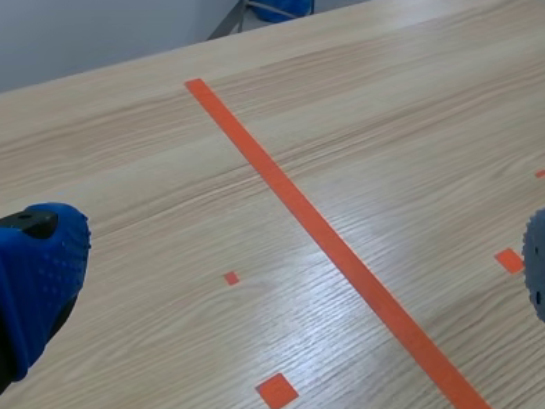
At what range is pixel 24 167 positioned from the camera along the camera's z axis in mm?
452

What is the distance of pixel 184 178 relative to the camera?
45.8cm

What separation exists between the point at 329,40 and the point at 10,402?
19.37 inches

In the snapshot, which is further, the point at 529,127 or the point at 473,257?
the point at 529,127

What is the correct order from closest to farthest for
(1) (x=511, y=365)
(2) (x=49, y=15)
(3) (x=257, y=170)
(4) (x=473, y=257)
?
(1) (x=511, y=365) < (4) (x=473, y=257) < (3) (x=257, y=170) < (2) (x=49, y=15)

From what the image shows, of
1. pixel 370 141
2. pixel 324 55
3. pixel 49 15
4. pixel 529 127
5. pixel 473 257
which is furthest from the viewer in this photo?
pixel 49 15

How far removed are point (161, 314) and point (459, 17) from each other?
0.552 metres

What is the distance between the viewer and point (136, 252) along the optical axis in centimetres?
40.2

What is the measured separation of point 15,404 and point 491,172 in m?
0.421

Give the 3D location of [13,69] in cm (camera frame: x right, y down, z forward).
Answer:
(-48.4, -25.2, 100.2)

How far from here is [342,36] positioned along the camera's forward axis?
640 millimetres

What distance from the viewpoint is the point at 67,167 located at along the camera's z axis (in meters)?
0.456

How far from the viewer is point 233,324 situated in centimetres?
36.7

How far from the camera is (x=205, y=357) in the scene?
0.349m

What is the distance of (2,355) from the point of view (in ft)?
0.297

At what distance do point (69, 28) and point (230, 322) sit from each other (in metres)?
0.953

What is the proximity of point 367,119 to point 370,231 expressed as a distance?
14.5 cm

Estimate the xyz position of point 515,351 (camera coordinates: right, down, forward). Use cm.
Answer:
(16.4, 10.0, 36.9)

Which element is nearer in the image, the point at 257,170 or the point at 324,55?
the point at 257,170

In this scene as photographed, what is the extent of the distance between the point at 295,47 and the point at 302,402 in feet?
1.352

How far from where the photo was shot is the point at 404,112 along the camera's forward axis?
54.7 cm

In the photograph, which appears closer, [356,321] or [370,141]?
[356,321]

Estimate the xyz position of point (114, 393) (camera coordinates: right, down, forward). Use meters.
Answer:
(-0.096, 0.115, 0.327)
